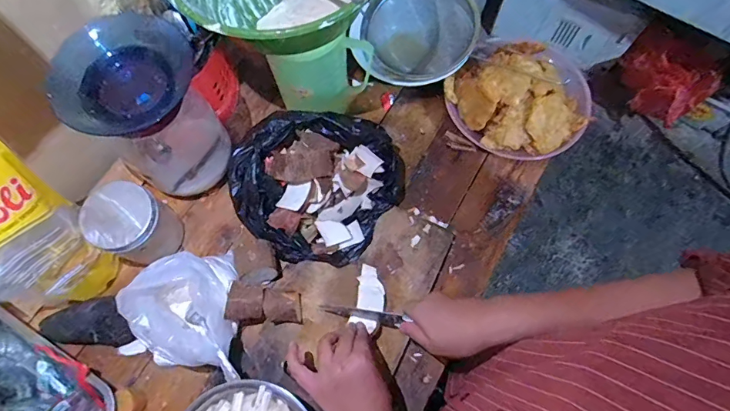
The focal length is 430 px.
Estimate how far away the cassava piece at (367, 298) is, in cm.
56.9
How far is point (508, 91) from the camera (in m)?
0.61
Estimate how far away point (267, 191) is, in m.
0.56
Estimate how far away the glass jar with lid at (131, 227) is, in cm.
58.3
